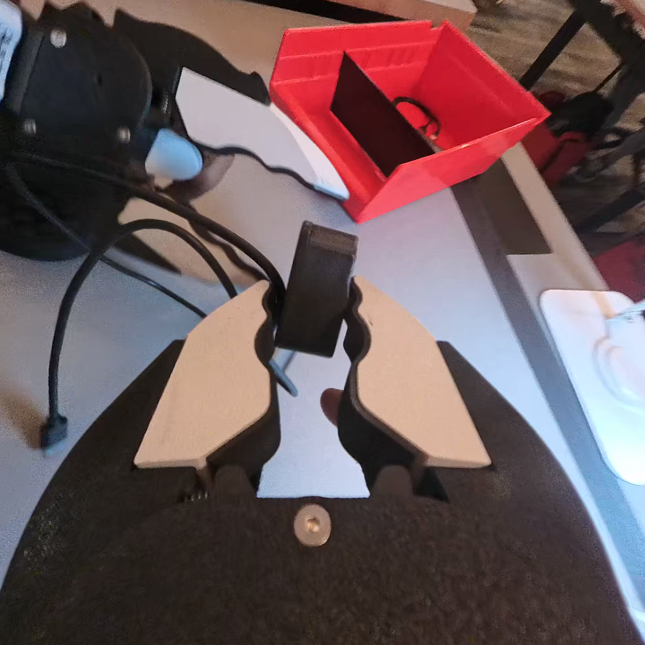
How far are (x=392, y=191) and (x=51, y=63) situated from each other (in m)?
0.287

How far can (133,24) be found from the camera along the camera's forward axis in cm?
12.5

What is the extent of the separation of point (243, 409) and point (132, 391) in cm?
2.9

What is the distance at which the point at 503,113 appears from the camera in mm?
435

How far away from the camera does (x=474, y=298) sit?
0.390 m

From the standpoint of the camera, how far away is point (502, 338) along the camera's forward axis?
1.239ft

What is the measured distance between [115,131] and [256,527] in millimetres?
168

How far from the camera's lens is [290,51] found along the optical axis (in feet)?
1.114

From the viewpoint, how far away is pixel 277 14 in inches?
20.27

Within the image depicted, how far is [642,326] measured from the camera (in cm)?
44.1

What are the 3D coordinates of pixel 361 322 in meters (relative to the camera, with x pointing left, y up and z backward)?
(-0.012, 0.000, -0.102)

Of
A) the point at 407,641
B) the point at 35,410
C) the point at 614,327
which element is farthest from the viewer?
the point at 614,327

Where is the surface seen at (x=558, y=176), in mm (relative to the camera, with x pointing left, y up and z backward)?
(-1301, 808, -1733)

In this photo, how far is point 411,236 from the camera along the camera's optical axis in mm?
401

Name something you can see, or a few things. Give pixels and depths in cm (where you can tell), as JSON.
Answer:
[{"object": "red bin", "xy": [444, 177]}, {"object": "black hub", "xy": [317, 293], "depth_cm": 10.7}]

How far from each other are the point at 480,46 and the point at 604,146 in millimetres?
1252

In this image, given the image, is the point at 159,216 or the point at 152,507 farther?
the point at 159,216

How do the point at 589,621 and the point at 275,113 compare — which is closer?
the point at 589,621
